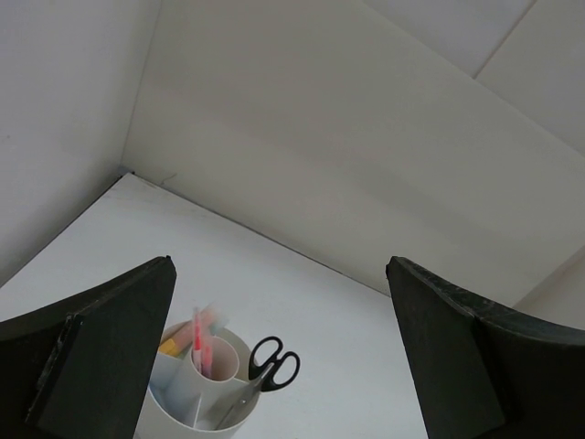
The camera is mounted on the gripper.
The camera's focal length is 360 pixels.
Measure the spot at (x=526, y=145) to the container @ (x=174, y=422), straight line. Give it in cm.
87.2 cm
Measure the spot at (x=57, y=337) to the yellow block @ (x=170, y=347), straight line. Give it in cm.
40.3 cm
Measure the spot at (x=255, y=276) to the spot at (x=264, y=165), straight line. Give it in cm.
25.9 cm
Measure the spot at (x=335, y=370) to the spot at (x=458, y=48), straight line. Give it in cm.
68.2 cm
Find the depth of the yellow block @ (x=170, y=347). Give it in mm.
444 mm
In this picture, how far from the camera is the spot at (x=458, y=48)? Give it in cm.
71.4 cm
